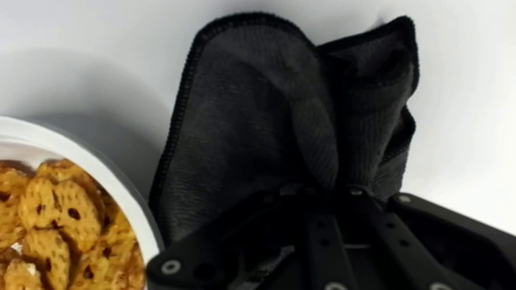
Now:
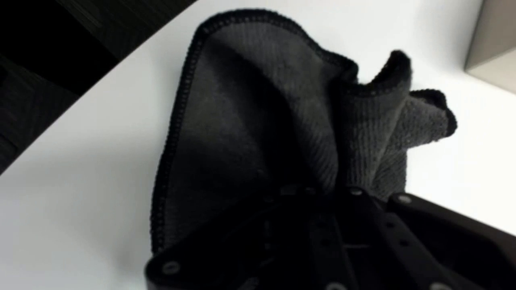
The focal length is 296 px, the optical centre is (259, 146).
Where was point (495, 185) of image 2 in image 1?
out of view
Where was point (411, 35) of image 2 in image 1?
out of view
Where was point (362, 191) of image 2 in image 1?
on the gripper
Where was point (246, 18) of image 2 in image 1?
moved
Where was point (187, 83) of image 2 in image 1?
moved
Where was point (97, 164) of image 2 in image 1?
out of view
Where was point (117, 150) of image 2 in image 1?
out of view
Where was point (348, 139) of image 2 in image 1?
moved
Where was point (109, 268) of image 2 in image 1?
out of view
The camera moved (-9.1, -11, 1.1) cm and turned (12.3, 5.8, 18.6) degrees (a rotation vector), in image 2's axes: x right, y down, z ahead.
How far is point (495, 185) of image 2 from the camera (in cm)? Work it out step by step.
Match in image 1: out of view, so can't triangulate
Depth by eye: about 19.1 cm
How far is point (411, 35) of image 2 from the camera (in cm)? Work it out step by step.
Match in image 1: out of view, so can't triangulate
Depth by eye: about 19.5 cm
